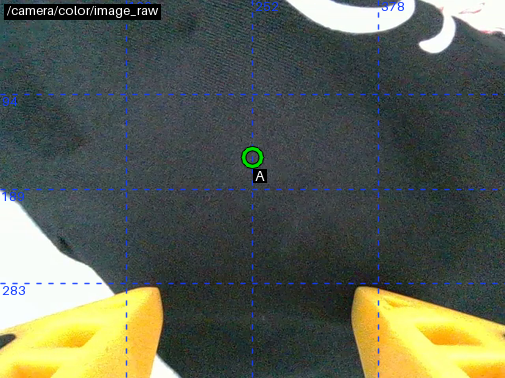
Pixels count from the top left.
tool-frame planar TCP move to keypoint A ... 0.1 centimeters left; 4.1 centimeters up.
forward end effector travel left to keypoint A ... 1.6 centimeters.
